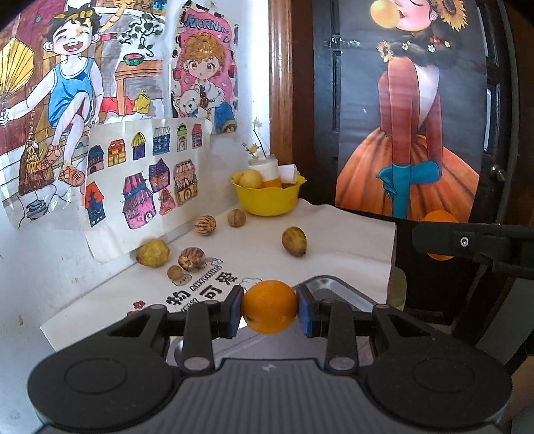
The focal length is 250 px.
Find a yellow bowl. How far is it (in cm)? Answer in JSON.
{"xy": [269, 201], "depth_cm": 64.6}
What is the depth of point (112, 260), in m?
0.429
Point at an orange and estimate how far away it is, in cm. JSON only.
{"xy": [269, 306], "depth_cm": 12.8}
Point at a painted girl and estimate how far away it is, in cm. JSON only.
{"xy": [401, 172], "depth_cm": 82.8}
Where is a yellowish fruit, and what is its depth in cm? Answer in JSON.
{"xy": [251, 178], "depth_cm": 61.6}
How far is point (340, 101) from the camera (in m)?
0.806
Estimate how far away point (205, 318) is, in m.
0.088
